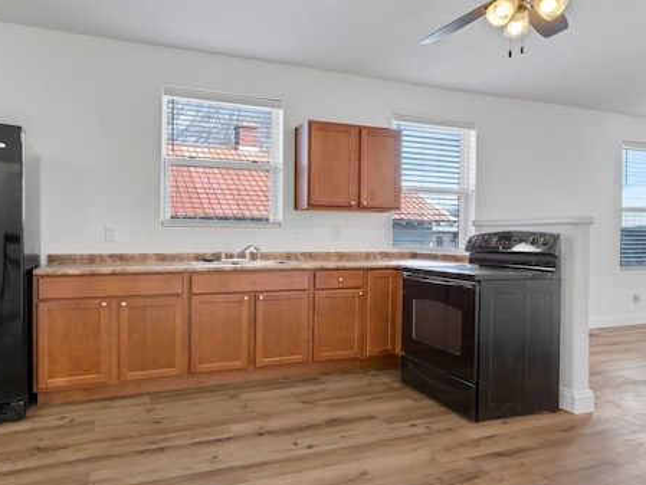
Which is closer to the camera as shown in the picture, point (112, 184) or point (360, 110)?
point (112, 184)

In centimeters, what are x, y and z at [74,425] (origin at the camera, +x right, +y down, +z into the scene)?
(-144, 106, 254)

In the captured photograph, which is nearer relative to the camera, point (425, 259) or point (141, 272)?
point (141, 272)

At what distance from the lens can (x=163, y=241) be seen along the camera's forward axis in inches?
146

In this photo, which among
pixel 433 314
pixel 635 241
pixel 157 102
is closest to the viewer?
pixel 433 314

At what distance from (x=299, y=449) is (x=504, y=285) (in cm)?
151

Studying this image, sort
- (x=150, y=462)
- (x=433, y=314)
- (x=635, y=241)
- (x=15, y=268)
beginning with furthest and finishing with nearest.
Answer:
(x=635, y=241) > (x=433, y=314) > (x=15, y=268) > (x=150, y=462)

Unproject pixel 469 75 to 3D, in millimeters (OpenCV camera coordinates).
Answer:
(1386, -1580, 4492)

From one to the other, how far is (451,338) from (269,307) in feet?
4.24

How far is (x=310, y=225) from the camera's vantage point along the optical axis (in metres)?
4.22

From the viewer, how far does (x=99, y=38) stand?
11.6ft

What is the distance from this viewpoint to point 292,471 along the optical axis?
2.08 meters

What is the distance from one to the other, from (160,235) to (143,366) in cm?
113

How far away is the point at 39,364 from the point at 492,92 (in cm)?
486

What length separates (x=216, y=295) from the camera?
10.5ft

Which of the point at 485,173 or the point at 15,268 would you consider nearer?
the point at 15,268

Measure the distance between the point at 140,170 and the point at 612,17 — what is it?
3633 mm

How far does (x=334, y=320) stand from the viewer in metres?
3.58

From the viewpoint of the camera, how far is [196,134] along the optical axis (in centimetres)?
388

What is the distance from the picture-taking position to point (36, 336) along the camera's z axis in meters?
2.77

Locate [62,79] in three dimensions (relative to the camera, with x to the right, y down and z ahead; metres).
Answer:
(-1.97, -1.23, 3.42)

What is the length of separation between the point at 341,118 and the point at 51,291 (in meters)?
2.86

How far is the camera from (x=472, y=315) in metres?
2.73
